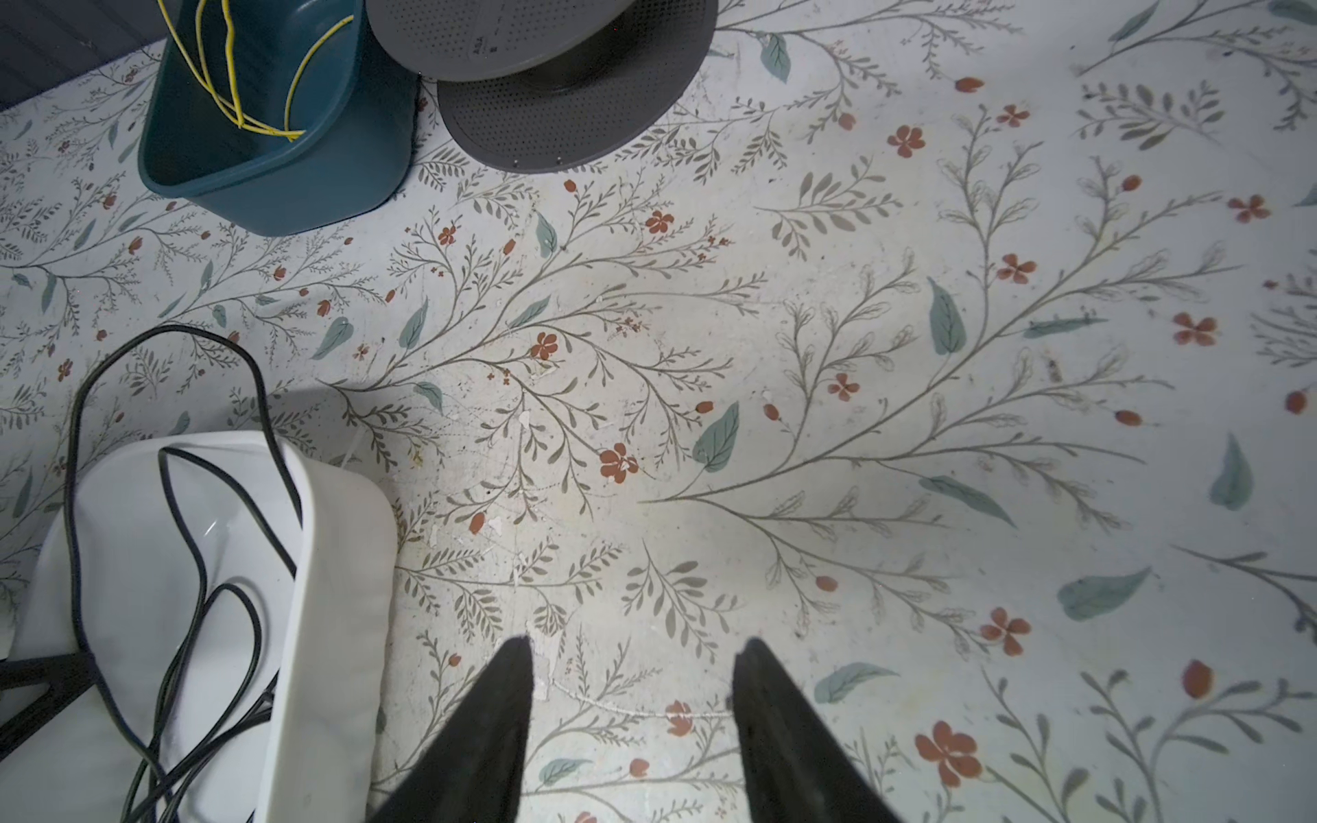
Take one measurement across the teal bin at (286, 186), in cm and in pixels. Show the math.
True size: about 17.2 cm
Edges: (145, 118), (414, 118)
Apparent size = 414 - 145 = 269 px
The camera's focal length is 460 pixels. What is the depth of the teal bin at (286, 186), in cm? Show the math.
Distance = focal length * true size / apparent size = 460 * 17.2 / 269 = 29.4 cm
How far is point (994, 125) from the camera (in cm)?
22.0
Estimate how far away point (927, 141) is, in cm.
22.7
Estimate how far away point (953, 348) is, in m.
0.200
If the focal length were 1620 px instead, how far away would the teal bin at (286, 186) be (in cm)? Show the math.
Distance = focal length * true size / apparent size = 1620 * 17.2 / 269 = 103.6 cm
